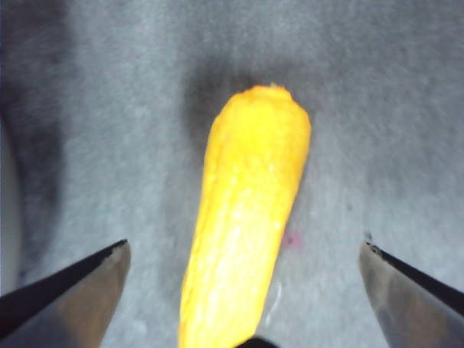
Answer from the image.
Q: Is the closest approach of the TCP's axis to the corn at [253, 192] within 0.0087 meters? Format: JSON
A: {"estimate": false}
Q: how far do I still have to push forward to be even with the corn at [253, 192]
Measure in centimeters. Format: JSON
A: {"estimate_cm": 2}
